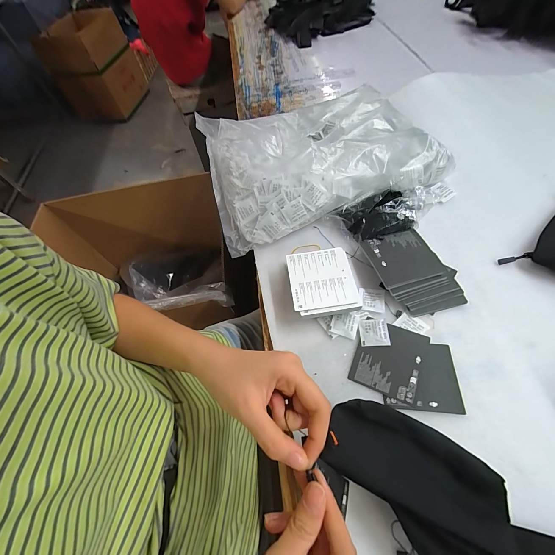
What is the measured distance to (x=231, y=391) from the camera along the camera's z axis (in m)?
0.210

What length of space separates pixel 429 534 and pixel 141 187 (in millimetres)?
1097

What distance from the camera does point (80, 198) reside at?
0.949m

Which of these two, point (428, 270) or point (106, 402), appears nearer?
point (106, 402)

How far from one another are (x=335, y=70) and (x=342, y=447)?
1112 mm

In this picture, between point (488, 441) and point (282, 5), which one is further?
point (282, 5)

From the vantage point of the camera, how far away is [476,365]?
1.199 feet

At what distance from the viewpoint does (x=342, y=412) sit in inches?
11.10

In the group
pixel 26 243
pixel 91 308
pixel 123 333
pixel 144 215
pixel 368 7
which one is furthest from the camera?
pixel 368 7

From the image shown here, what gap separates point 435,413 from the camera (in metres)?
0.336

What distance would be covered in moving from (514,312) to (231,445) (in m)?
0.455

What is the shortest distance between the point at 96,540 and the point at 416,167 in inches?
26.37

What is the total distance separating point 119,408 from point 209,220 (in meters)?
0.901

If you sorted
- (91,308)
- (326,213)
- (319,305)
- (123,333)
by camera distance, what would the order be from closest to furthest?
1. (91,308)
2. (123,333)
3. (319,305)
4. (326,213)

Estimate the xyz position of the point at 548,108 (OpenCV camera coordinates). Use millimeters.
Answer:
(932, -580, 908)

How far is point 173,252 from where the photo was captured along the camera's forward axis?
1141mm

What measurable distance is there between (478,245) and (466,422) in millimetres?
303

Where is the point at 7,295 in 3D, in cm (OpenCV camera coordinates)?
(-19.8, 1.4, 19.4)

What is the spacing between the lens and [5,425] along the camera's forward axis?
16.1 centimetres

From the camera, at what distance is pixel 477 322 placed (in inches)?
15.59

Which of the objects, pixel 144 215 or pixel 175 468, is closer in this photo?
pixel 175 468

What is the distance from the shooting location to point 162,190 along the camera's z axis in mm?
961

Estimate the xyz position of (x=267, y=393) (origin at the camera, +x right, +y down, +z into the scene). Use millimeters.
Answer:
(-8, 92, 209)
